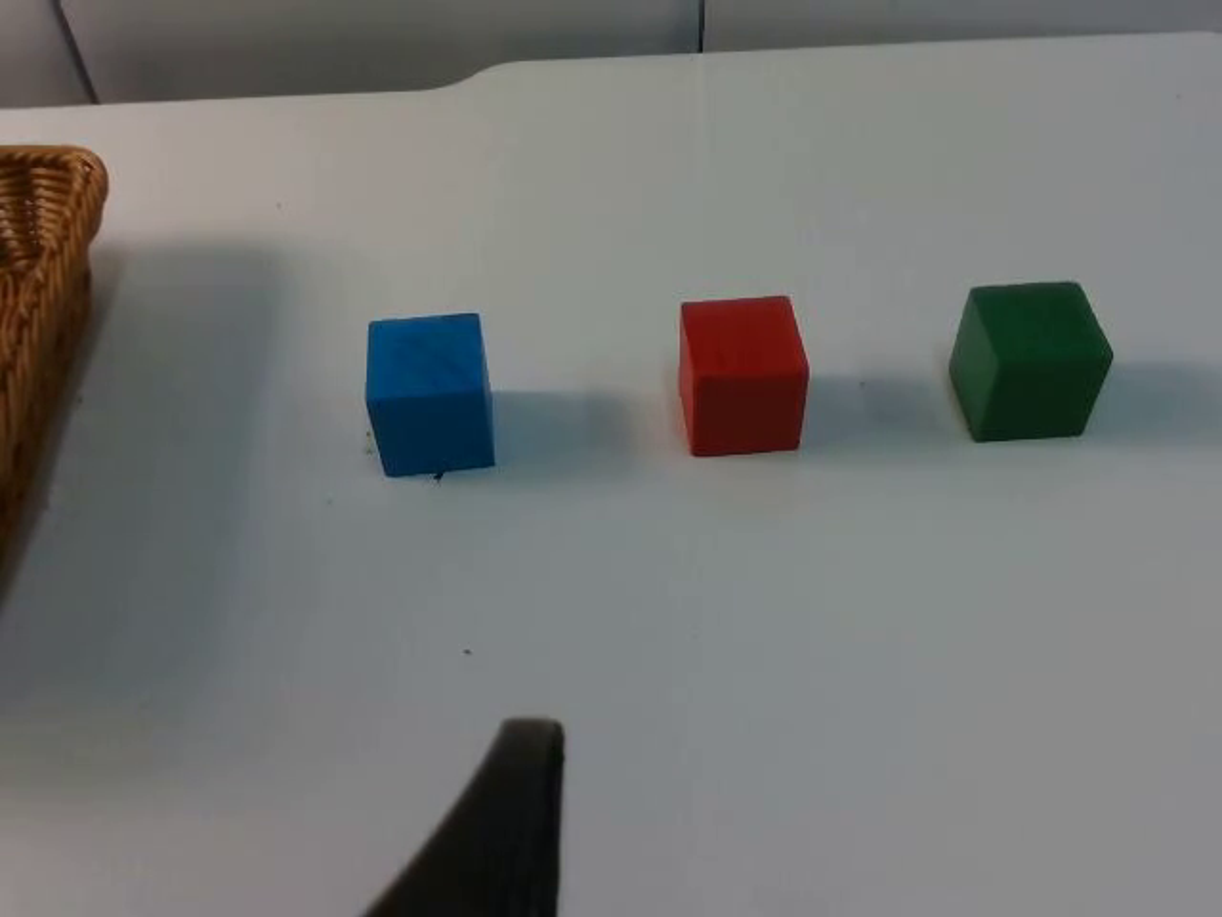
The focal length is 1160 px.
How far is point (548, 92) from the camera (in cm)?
70.9
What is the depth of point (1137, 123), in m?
0.672
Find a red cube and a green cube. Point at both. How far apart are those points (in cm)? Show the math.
Red cube: pixel (743, 373), depth ≈ 47.2 cm
Green cube: pixel (1030, 356), depth ≈ 47.2 cm
Difference across the image ≈ 11.5 cm
Depth difference = 47.2 - 47.2 = 0.0 cm
Total distance = √(difference across the image² + depth difference²) = √(11.5² + 0.0²) = 11.5 cm
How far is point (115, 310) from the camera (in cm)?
58.5
